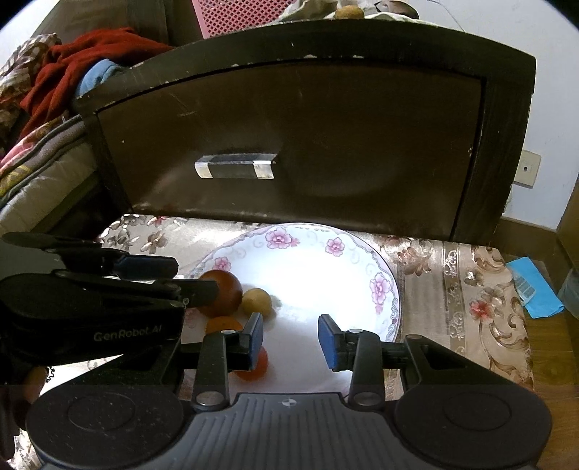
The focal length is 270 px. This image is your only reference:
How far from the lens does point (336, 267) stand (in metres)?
0.24

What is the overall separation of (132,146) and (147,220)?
11.5 cm

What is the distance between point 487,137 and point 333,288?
0.19 metres

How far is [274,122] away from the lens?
0.23 m

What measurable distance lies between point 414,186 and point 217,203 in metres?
0.22

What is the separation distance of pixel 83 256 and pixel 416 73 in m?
0.27

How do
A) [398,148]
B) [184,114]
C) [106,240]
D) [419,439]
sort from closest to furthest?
1. [419,439]
2. [398,148]
3. [184,114]
4. [106,240]

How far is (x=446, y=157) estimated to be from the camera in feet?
0.63

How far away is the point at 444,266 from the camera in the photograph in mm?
233

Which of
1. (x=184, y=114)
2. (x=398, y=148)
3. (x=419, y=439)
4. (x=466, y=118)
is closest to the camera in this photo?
(x=419, y=439)

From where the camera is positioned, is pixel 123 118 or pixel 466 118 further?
pixel 123 118

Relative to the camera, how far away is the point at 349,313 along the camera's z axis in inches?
8.26

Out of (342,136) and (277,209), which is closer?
(342,136)

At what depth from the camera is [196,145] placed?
0.27m

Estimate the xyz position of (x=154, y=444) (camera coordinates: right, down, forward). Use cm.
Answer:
(-2.7, 3.7, 3.8)

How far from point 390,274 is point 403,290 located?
4.1cm

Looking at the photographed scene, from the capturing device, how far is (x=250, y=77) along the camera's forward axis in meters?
0.20

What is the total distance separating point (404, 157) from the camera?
0.21m

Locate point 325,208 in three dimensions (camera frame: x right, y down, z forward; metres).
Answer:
(0.035, -0.048, 0.273)

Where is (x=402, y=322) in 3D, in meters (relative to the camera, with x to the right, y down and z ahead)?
(0.092, 0.056, 0.204)

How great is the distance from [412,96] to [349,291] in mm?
172

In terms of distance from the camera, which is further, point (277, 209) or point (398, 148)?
point (277, 209)

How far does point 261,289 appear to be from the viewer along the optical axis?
221 millimetres
